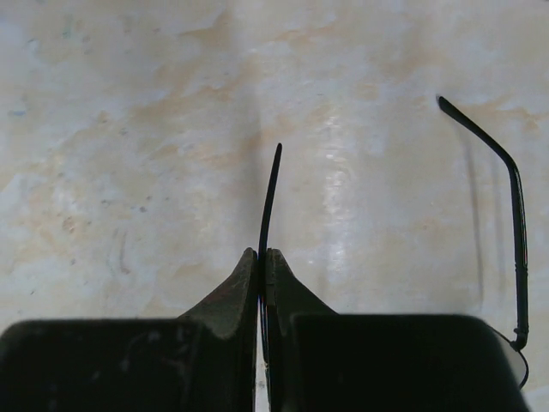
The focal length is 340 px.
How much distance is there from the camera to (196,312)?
0.079 m

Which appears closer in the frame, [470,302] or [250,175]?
[250,175]

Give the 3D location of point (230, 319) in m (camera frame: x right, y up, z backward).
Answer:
(-0.010, -0.024, -0.074)

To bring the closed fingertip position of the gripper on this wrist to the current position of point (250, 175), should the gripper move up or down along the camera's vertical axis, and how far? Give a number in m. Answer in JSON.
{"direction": "up", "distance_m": 0.038}

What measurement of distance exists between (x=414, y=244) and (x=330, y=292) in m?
0.058

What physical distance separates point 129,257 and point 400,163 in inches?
6.44

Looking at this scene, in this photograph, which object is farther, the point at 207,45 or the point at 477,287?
the point at 477,287

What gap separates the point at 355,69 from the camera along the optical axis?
0.170m

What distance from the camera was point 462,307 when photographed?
215 mm

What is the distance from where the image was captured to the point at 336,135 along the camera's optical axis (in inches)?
7.06

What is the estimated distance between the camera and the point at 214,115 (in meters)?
0.174

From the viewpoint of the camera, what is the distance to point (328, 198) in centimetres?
19.0

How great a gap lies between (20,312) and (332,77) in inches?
9.01

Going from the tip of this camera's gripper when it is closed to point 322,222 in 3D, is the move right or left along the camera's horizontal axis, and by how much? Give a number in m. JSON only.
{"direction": "right", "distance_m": 0.031}

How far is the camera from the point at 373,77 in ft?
0.563

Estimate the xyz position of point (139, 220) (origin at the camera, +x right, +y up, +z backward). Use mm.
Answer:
(-76, -6, -189)

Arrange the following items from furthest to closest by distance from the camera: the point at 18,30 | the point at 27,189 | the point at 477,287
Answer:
the point at 477,287
the point at 27,189
the point at 18,30

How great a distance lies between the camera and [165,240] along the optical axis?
7.62 inches

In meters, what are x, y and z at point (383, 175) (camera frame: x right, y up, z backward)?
(0.061, 0.019, -0.187)

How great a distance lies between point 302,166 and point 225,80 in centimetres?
6.0

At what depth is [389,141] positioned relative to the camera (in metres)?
0.181

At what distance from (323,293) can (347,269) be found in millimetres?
21

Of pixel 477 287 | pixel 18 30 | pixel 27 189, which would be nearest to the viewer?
pixel 18 30

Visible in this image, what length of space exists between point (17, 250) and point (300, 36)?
196 mm

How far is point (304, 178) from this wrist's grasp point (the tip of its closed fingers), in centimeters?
5.6

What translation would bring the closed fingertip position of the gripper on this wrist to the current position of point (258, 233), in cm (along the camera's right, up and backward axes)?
(-0.5, 0.6, -4.5)

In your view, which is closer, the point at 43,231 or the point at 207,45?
the point at 207,45
